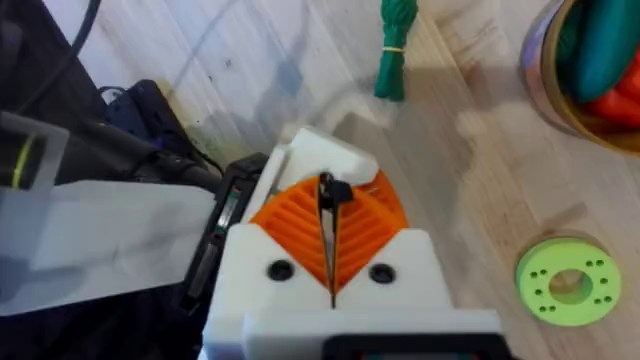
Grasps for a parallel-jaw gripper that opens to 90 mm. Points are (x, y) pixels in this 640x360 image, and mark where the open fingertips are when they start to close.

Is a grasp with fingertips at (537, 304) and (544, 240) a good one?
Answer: No

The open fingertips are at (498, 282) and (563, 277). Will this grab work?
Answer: Yes

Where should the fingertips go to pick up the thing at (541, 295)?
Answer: [[556, 226], [558, 279]]

